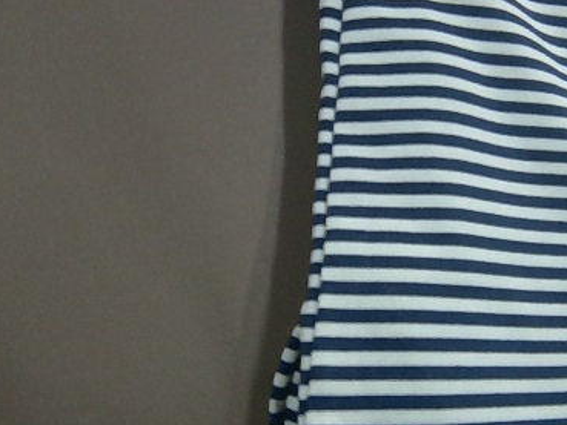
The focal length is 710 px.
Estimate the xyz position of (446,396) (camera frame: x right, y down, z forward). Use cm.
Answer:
(4.1, 4.7, 17.9)

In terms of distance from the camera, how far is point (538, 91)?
0.685 ft

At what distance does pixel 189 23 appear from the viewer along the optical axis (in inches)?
8.18

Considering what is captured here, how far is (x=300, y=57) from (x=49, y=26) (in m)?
0.07

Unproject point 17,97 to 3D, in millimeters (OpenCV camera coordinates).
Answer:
(-72, -31, 195)

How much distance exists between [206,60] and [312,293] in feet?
0.25

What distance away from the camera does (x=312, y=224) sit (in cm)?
20.1

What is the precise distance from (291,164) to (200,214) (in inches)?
1.17

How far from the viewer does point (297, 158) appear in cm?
20.5

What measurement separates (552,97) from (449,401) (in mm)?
94

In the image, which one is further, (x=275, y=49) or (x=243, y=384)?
(x=275, y=49)

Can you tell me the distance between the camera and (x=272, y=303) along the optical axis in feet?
0.63

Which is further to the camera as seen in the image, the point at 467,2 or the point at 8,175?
the point at 467,2

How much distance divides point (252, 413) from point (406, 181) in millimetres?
74

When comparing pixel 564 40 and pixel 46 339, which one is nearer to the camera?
pixel 46 339

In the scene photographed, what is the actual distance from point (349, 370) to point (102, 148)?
8.9 centimetres

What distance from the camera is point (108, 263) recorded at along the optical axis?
0.617 ft

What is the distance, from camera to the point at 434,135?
19.6 centimetres

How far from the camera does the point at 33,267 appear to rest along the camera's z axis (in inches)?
7.27

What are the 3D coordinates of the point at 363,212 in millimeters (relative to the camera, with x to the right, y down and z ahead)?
(21, 0, 190)

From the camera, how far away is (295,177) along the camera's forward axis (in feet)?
0.67
